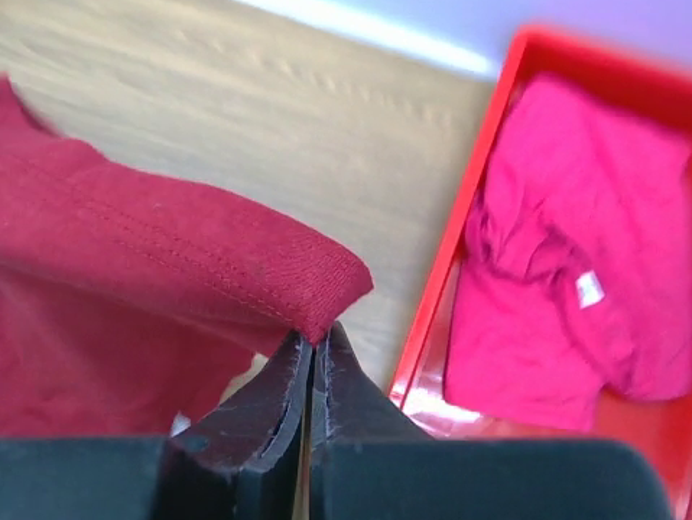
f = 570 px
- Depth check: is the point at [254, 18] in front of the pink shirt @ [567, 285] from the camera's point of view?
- No.
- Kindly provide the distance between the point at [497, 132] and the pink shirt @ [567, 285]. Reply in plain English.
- Straight-line distance, the point at [497, 132] to the pink shirt @ [567, 285]: 159 millimetres.
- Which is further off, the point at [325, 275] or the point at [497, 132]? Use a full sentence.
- In this photo, of the point at [325, 275] and the point at [497, 132], the more distant one is the point at [497, 132].
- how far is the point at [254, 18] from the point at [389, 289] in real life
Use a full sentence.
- The vector from the point at [389, 289] to the point at [254, 18] has a length of 334 millimetres.
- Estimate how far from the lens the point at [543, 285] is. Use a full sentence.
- The picture puts the point at [543, 285] at a depth of 528 millimetres.
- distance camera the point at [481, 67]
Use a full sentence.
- The point at [481, 67] is at a depth of 612 millimetres.
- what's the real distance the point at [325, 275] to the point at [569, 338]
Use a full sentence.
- The distance separating the point at [325, 275] and the point at [569, 338] is roughly 437 millimetres.
